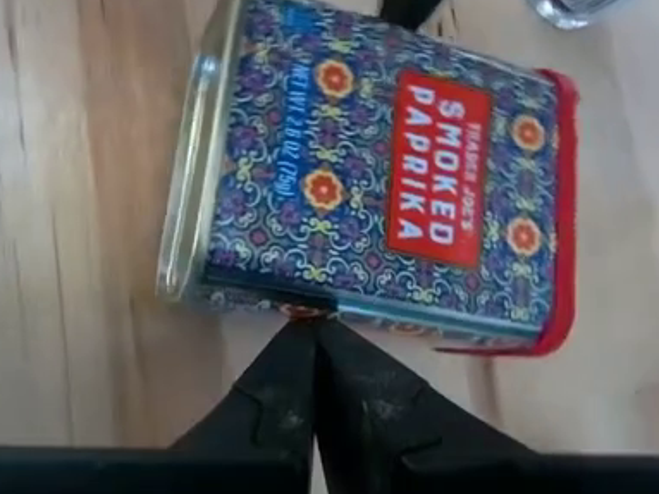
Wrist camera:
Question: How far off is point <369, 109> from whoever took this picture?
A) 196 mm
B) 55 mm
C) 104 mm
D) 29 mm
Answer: C

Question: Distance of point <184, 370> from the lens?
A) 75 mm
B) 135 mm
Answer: B

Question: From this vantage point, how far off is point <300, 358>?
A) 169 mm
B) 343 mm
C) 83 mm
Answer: C

